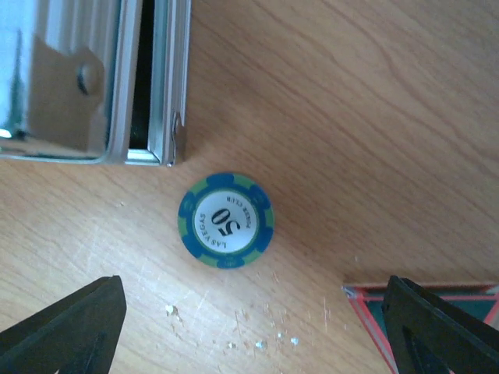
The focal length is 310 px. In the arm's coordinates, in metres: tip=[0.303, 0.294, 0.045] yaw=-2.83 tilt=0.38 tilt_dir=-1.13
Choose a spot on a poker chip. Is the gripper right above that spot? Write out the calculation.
Poker chip: pixel (226, 213)
Spot straight below the gripper: (257, 262)
Offset right in the picture ≈ -0.013 m
Offset up in the picture ≈ 0.021 m
Picture right, in the arm's axes = (cos(yaw), sin(yaw)) = (cos(-2.83), sin(-2.83)) = (-0.952, -0.307)
Picture up, in the arm's axes = (-sin(yaw), cos(yaw)) = (0.307, -0.952)
Move = offset right · picture right + offset up · picture up = -0.013 · (-0.952, -0.307) + 0.021 · (0.307, -0.952) = (0.019, -0.016) m
New position = tip + move = (0.303, 0.294) + (0.019, -0.016) = (0.322, 0.278) m
Distance to move = √(0.019² + (-0.016)²) = 0.025 m
Lined up (within 0.02 m)? 0.025 ≥ 0.02, so no
